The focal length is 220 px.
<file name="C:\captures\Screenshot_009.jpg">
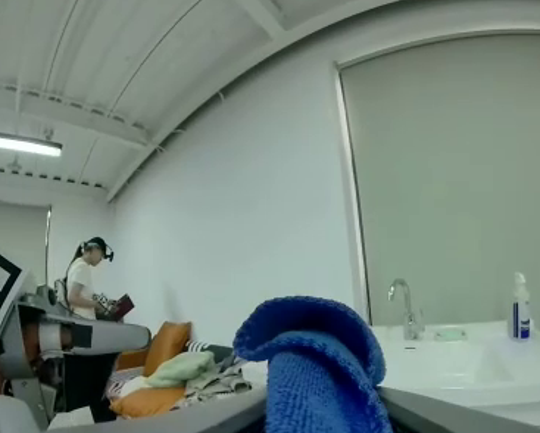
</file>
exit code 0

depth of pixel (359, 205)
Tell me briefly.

Approximately 1191 millimeters.

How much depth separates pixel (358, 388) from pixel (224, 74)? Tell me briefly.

1773 millimeters, approximately.

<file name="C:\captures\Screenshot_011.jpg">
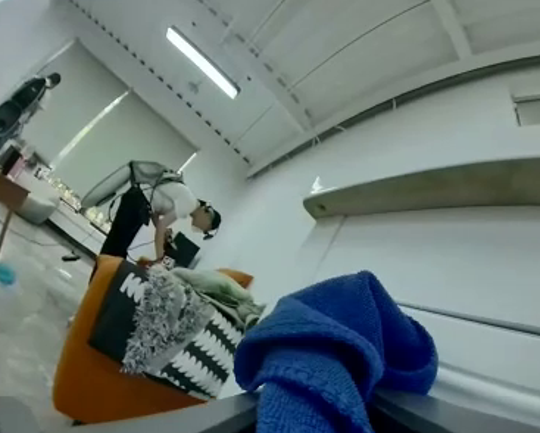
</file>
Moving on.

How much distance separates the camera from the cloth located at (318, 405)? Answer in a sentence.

It's 49 millimeters away.

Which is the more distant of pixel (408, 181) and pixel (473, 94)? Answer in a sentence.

The more distant is pixel (473, 94).

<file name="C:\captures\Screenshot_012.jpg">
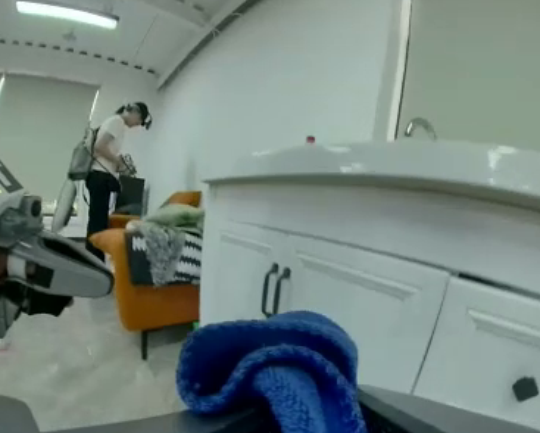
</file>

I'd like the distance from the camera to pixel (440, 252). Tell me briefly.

216 millimeters, roughly.

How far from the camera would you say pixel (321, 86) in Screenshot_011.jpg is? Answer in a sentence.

I'd estimate 2389 millimeters.

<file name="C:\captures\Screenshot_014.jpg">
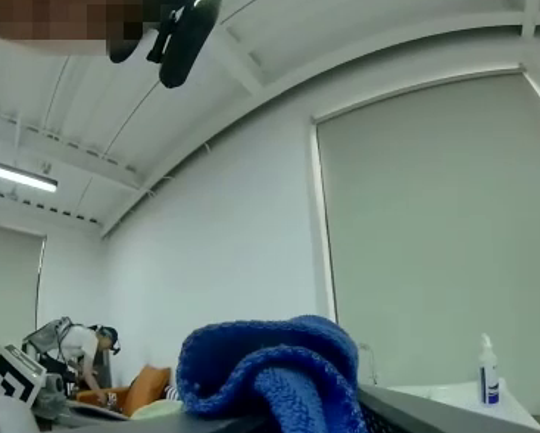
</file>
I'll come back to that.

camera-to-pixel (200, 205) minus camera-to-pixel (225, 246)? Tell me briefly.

385 millimeters farther.

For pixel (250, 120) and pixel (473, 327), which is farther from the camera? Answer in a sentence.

I'd go with pixel (250, 120).

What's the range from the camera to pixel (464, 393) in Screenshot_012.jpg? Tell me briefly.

Maybe 149 millimeters.

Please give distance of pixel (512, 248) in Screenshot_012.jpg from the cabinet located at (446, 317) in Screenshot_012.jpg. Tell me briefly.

approx 116 millimeters

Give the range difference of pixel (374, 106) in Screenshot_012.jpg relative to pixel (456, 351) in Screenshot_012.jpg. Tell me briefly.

660 millimeters behind.

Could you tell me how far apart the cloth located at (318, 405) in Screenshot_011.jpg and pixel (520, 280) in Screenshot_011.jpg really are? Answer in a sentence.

It comes to 131 millimeters.

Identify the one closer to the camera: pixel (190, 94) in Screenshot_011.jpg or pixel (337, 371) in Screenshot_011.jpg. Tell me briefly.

Looks like pixel (337, 371) in Screenshot_011.jpg.

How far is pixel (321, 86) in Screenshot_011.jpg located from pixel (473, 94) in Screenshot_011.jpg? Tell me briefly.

Just about 1597 millimeters.

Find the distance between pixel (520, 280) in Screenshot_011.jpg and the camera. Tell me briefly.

Roughly 71 millimeters from the viewpoint.

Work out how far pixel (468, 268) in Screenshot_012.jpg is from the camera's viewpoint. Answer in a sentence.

That's 187 millimeters.

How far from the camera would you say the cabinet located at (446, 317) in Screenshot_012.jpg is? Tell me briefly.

Around 193 millimeters.

